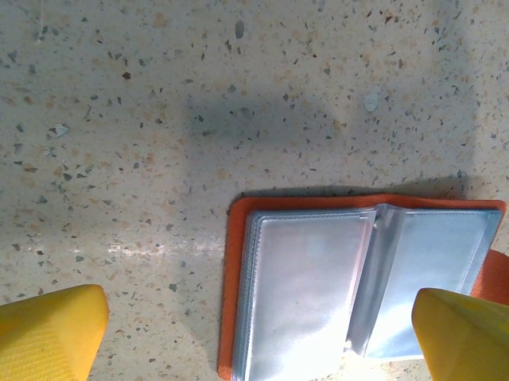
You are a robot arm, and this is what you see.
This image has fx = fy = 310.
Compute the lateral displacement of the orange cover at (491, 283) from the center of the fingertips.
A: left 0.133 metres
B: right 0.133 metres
B: right 0.133 metres
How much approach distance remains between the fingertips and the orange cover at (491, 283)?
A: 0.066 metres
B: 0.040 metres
A: 0.066 metres
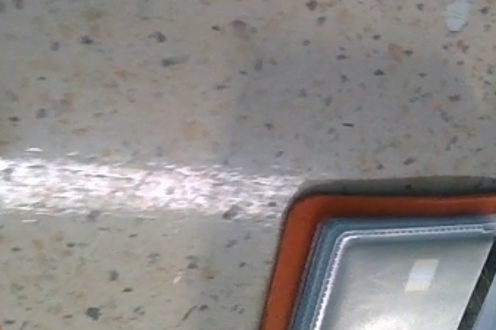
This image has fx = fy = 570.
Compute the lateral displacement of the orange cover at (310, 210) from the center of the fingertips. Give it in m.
Right 0.008 metres.
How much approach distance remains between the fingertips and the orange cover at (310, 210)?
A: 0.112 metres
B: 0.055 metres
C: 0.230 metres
B: 0.055 metres
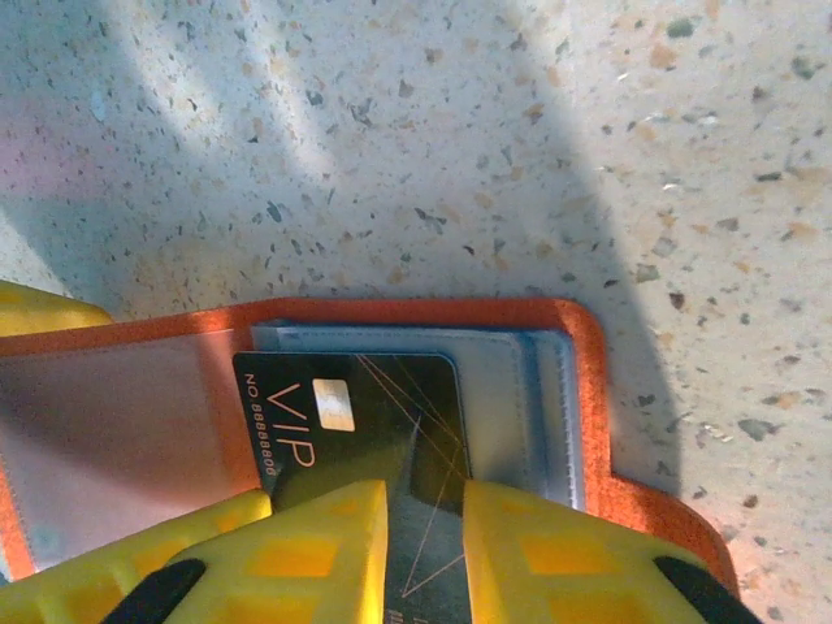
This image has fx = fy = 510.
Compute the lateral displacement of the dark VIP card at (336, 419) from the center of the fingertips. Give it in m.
Left 0.018 metres.
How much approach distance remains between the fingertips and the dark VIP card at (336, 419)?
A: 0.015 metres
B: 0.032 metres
A: 0.015 metres
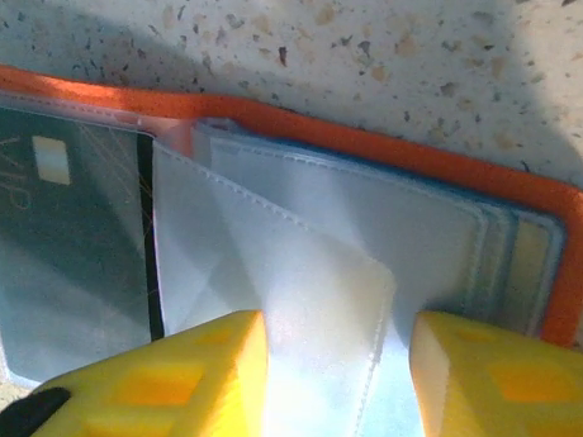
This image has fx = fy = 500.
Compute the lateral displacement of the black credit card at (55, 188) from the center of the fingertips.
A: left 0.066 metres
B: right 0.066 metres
A: left 0.066 metres
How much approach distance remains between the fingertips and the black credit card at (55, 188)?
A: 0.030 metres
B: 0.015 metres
A: 0.030 metres
